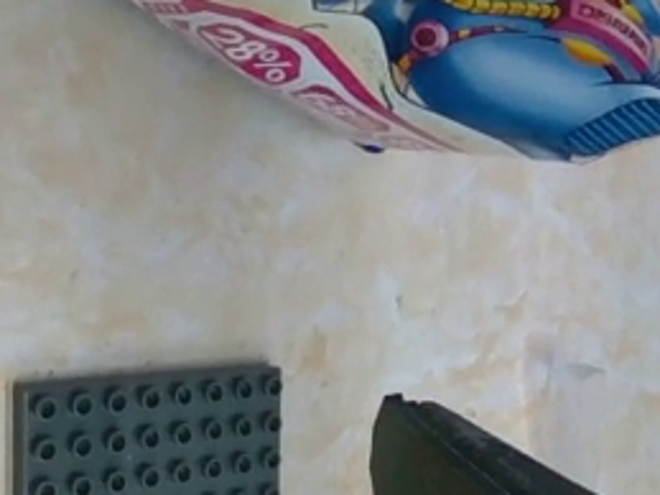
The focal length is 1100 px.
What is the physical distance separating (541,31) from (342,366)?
0.215 meters

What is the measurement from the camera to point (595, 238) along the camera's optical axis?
2.162 ft

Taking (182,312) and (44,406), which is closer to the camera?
(44,406)

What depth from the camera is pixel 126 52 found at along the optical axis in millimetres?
439

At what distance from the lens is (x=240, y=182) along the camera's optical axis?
0.482 meters

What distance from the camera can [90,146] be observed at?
42.8cm

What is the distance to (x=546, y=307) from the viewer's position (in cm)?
63.1

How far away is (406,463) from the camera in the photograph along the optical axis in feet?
0.472

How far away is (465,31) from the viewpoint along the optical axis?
36.8cm

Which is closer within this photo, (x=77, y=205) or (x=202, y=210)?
(x=77, y=205)

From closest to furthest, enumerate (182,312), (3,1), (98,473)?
(3,1) → (98,473) → (182,312)

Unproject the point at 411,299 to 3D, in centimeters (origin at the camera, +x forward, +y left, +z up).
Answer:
(55.9, -3.7, -2.6)

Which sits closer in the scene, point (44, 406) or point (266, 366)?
point (44, 406)

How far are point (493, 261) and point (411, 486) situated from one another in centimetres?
46.4

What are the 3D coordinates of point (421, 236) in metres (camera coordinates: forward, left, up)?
(0.563, -0.041, 0.005)

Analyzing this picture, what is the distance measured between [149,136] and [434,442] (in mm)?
332

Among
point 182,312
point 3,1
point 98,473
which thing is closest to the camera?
point 3,1

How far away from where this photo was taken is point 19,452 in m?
0.406

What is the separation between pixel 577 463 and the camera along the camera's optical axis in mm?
657

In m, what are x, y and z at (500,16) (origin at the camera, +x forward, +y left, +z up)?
(0.361, -0.050, 0.071)

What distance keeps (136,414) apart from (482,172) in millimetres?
239

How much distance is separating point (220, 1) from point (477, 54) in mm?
84

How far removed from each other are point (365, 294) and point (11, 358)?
18.9 cm
